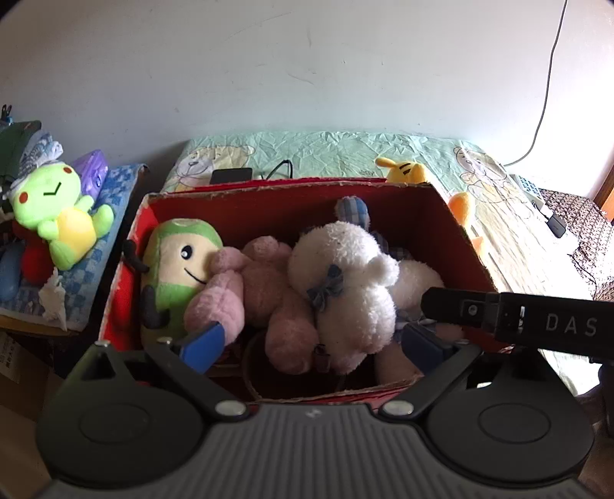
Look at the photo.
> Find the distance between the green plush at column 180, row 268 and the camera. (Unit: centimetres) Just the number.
20.2
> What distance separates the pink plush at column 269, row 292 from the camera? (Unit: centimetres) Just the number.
21.6
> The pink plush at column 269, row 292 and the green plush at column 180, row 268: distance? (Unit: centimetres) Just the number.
7.2
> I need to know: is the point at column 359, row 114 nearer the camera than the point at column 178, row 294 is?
No.
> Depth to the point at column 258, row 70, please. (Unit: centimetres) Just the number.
50.0
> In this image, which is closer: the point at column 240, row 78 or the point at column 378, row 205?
point at column 378, row 205
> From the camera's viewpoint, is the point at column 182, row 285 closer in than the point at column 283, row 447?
No.
